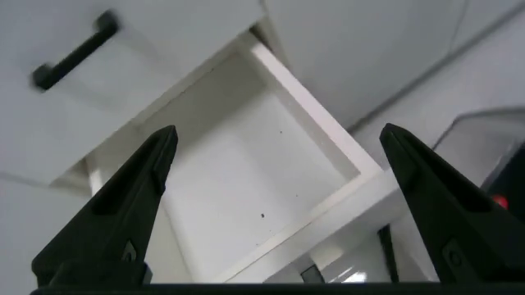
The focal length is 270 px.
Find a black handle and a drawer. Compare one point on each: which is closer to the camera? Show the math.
Black handle: at (47, 74), depth ≈ 26.1 cm
Drawer: at (276, 180), depth ≈ 44.3 cm
Comparison: 26.1 < 44.3
Answer: black handle
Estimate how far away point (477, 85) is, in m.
0.711
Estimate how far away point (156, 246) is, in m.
0.407
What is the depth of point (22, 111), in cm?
29.0
